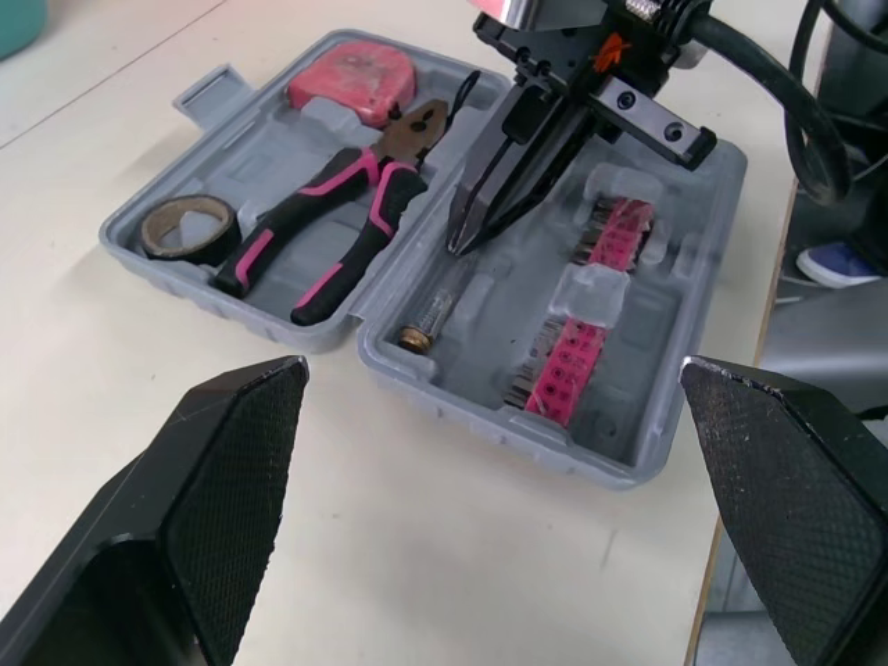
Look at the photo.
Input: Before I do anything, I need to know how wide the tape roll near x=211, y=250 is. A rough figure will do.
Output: The tape roll near x=211, y=250: about 4 cm.
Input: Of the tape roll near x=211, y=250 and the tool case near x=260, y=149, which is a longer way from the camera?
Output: It would be the tool case.
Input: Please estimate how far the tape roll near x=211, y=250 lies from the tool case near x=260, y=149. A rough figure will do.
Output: About 7 cm, straight-line.
